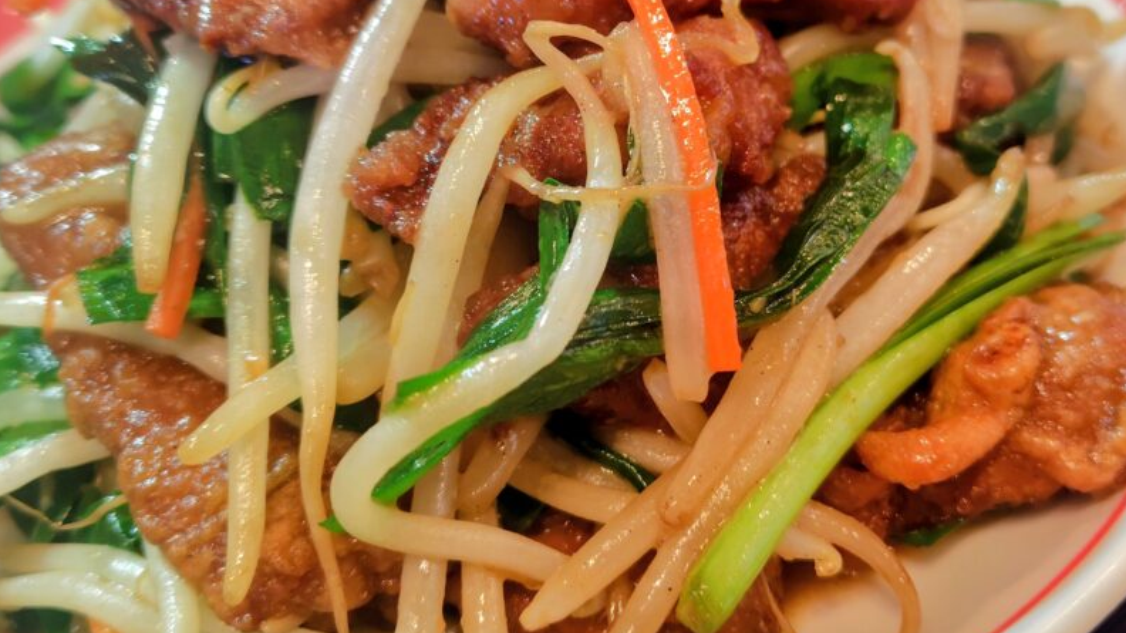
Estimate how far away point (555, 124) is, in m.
0.143
